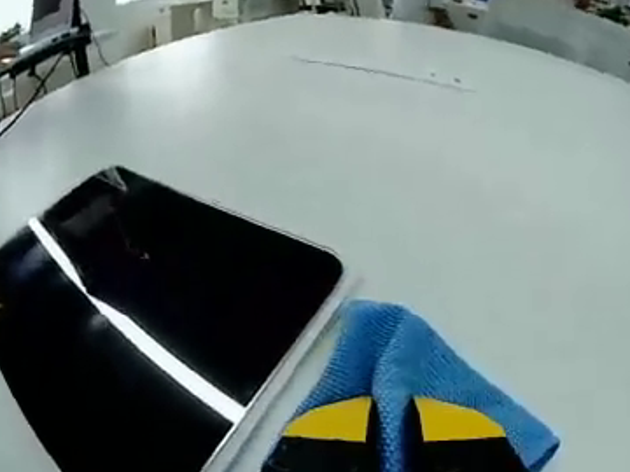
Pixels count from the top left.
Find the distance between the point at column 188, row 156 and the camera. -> 0.28 m, roughly.
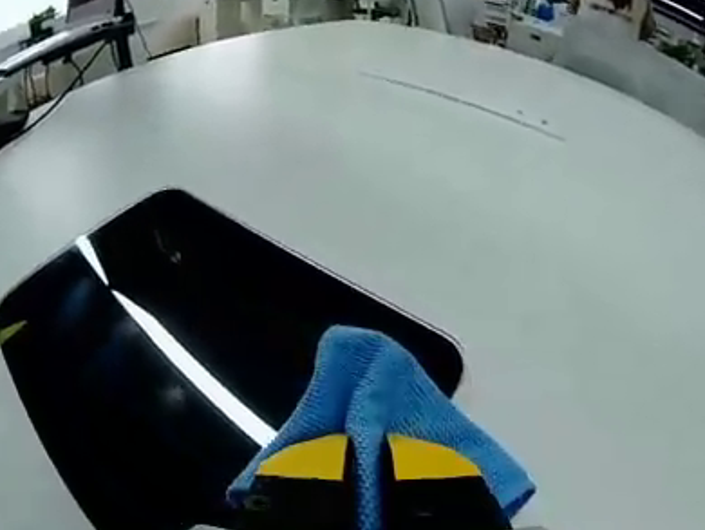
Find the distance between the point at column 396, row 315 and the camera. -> 0.17 m, roughly.
